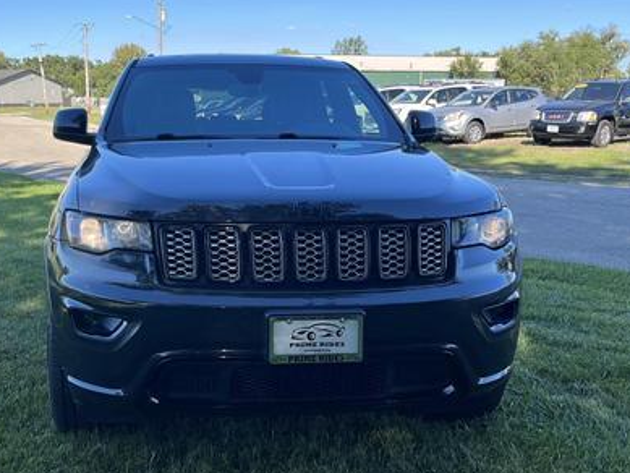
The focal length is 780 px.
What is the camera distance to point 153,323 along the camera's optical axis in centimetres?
245

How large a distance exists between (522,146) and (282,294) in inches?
777

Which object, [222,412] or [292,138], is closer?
[222,412]

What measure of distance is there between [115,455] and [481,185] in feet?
5.87

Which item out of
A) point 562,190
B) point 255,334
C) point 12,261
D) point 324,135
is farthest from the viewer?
point 562,190

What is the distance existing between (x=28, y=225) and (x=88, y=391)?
6069mm

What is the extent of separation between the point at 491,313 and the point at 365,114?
1.66 meters

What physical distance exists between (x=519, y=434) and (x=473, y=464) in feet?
1.22

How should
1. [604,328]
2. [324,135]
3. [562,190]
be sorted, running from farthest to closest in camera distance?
[562,190] > [604,328] > [324,135]

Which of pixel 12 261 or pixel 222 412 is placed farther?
pixel 12 261

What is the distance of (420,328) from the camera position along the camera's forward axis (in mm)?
2600

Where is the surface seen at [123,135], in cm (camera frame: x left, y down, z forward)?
(93, -49, 371)

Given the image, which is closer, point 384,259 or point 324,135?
point 384,259

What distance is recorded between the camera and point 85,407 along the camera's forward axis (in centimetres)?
268

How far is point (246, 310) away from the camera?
96.8 inches

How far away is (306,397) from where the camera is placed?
8.58 feet

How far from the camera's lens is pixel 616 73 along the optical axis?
61.9 m

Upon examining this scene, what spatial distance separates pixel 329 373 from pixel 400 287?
370 mm

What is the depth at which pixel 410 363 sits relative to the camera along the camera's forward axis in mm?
2665

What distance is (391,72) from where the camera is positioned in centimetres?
7691

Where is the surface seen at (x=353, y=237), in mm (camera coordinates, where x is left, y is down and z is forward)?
(-127, 3, 2619)

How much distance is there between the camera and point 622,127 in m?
21.0

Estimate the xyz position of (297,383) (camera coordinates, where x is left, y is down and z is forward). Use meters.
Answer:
(0.06, 0.48, 2.59)
